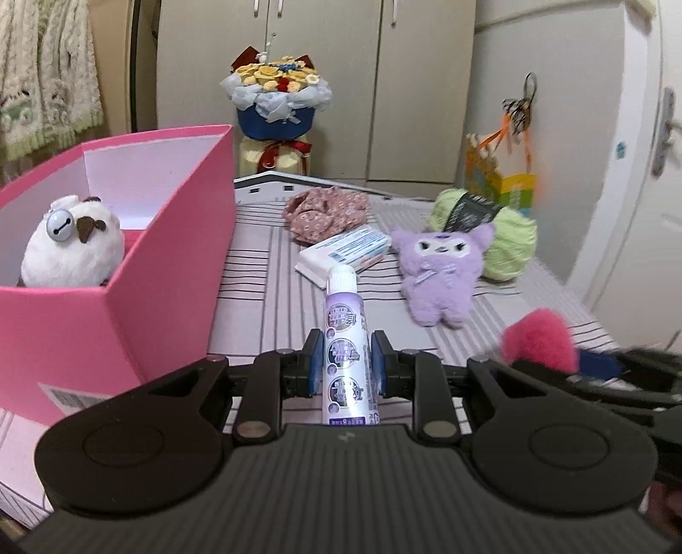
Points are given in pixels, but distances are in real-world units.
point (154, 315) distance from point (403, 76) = 1063 mm.
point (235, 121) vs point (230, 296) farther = Point (235, 121).
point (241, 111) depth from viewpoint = 678 mm.
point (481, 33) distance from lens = 872 mm.
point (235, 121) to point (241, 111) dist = 250 mm.
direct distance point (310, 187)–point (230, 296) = 298 mm.
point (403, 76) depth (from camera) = 915 mm.
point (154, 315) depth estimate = 110 mm.
